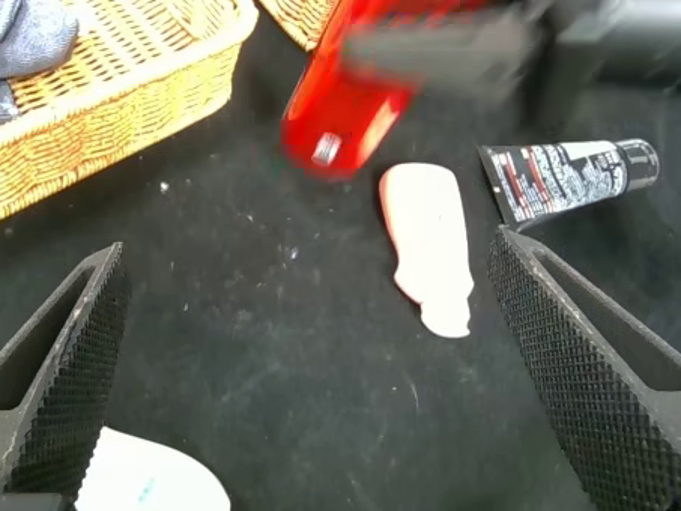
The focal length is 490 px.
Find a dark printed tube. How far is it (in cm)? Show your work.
Pixel: (569, 170)
Edges: (492, 187), (656, 179)
Apparent span = sqrt((656 - 492)**2 + (187 - 179)**2) = 164 px
True span ~ 12.9 cm
Depth = focal length * true span / apparent span = 490 * 12.9 / 164 = 38.5 cm
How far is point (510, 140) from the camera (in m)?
0.40
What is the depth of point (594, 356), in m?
0.09
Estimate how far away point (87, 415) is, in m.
0.09
